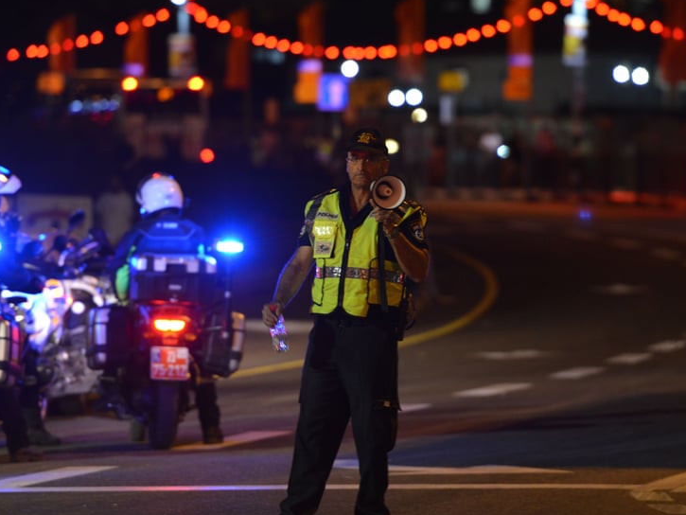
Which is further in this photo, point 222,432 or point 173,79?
point 173,79

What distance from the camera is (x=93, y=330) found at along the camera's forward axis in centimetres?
1327

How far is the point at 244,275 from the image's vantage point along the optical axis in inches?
1305

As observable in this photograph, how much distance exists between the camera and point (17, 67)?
32441mm

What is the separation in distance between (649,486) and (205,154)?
31.5 meters

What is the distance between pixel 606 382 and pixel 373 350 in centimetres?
992

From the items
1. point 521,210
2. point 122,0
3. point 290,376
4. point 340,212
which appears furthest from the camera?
point 122,0

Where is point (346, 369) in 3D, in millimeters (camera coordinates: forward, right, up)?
(8875, 17, -502)

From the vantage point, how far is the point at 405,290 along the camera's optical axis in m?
8.95

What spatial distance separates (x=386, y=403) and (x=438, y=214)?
44.2 metres

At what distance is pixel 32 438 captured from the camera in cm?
1378

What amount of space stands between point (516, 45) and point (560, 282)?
1778 centimetres

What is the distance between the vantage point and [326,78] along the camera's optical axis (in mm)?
49786

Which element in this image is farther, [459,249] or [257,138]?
[257,138]

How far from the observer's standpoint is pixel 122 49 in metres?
74.5

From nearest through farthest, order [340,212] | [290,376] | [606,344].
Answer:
1. [340,212]
2. [290,376]
3. [606,344]

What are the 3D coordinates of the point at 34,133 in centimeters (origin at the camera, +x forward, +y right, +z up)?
(3550, -551, 221)

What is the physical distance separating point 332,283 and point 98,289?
6494mm

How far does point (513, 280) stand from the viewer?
32776 millimetres

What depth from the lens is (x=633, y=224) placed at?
47026mm

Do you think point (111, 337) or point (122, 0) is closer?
point (111, 337)

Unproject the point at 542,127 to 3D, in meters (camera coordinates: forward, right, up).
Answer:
(65.80, 6.67, 4.35)

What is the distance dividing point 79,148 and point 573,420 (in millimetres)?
23050
